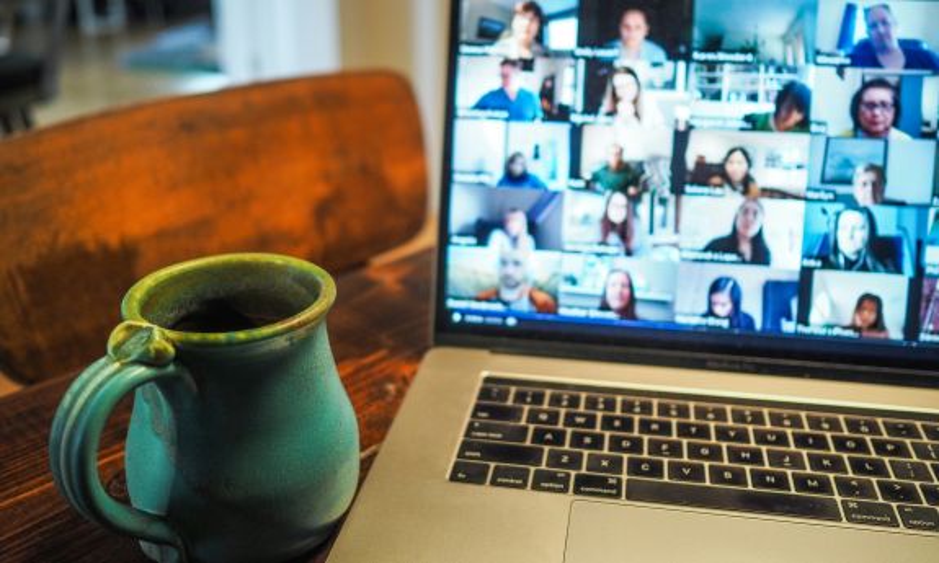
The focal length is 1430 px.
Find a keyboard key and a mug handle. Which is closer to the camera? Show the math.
Keyboard key: at (734, 500), depth ≈ 63.5 cm
Mug handle: at (90, 420), depth ≈ 53.2 cm
Depths: 53.2 < 63.5
Answer: mug handle
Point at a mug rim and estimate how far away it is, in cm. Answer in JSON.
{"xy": [240, 335], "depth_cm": 55.5}
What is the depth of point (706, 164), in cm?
73.5
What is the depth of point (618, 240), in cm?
74.5
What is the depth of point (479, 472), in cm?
65.7
